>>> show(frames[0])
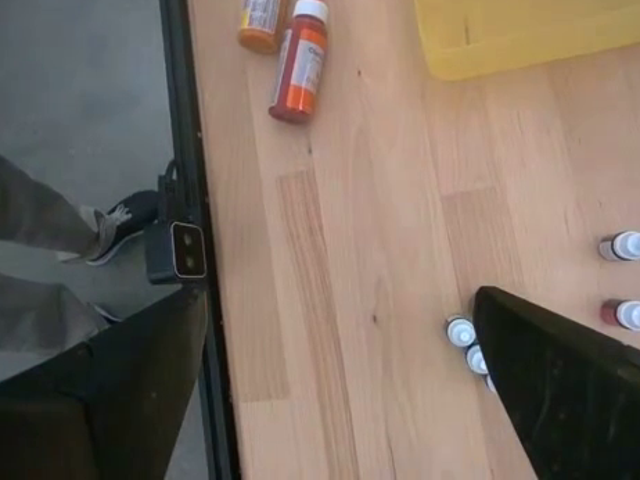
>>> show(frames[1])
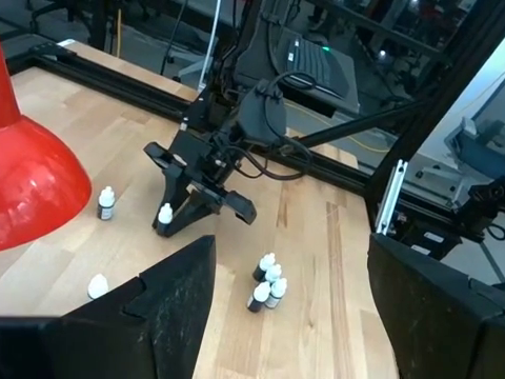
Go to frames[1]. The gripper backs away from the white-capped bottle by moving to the right.
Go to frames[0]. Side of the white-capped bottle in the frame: right.
